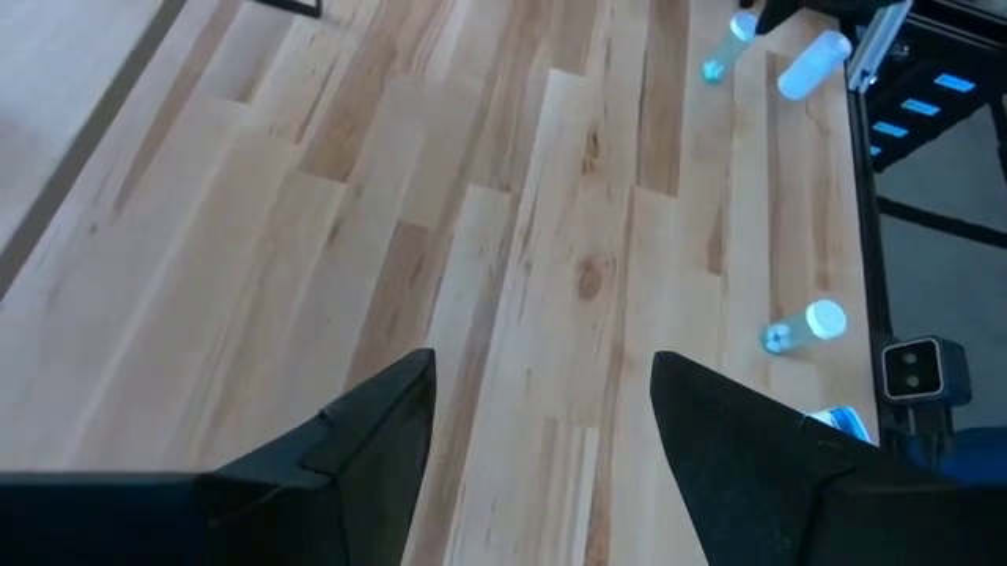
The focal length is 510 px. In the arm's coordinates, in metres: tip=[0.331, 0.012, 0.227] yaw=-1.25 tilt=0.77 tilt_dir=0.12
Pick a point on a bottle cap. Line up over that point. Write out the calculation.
Bottle cap: at (823, 315)
Where the gripper would land: (453, 461)
Gap right in the picture ≈ 0.248 m
Gap up in the picture ≈ 0.094 m
Picture right, in the arm's axes = (cos(yaw), sin(yaw)) = (cos(-1.25), sin(-1.25)) = (0.315, -0.949)
Picture up, in the arm's axes = (-sin(yaw), cos(yaw)) = (0.949, 0.315)
Move = gap right × picture right + gap up × picture up = 0.248 × (0.315, -0.949) + 0.094 × (0.949, 0.315) = (0.167, -0.206) m
Target = tip + move = (0.331, 0.012) + (0.167, -0.206) = (0.498, -0.194) m
Length of the move = √(0.167² + (-0.206)²) = 0.265 m
Already lined up (within 0.02 m)? 0.265 ≥ 0.02, so no
